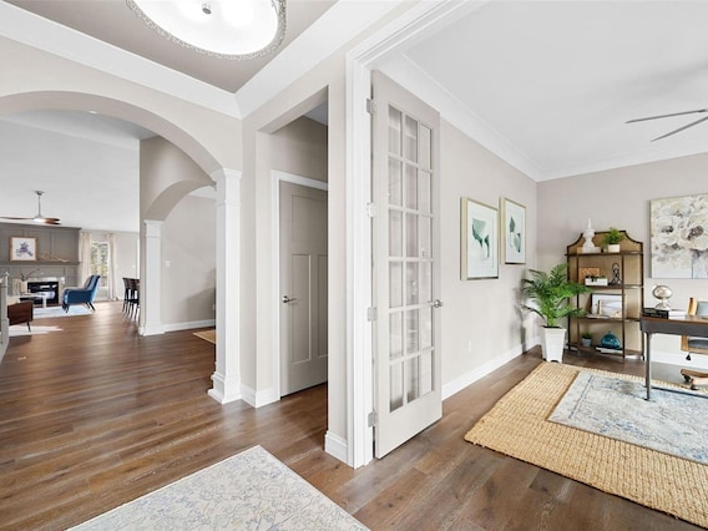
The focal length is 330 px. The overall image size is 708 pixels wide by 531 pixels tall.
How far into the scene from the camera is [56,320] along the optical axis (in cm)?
742

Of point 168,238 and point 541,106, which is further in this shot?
point 168,238

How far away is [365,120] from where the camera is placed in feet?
6.43

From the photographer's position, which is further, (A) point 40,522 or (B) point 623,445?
(B) point 623,445

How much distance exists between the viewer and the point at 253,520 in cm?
158

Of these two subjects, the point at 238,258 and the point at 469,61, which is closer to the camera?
the point at 469,61

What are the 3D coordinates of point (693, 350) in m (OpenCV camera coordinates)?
(3.41, 0.86, 3.08)

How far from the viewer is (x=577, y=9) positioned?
1.86 meters

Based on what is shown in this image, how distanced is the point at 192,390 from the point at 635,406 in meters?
3.98

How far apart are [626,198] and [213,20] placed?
516 centimetres

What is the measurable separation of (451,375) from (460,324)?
0.49 meters

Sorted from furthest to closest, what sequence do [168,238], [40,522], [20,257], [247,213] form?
[20,257], [168,238], [247,213], [40,522]

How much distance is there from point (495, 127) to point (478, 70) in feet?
3.76

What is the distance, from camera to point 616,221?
4.29m

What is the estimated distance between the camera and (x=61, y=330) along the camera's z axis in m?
6.26

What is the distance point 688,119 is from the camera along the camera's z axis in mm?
3136

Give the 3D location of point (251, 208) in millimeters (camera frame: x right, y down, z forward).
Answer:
(-898, -501, 2926)

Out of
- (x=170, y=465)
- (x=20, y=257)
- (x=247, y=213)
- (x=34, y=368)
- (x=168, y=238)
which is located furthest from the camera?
(x=20, y=257)

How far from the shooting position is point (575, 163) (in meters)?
4.49

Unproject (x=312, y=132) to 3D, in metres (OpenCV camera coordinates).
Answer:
(-0.41, -1.33, 3.29)

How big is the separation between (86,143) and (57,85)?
370 centimetres

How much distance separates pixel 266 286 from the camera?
2.95m

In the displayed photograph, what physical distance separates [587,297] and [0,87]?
240 inches
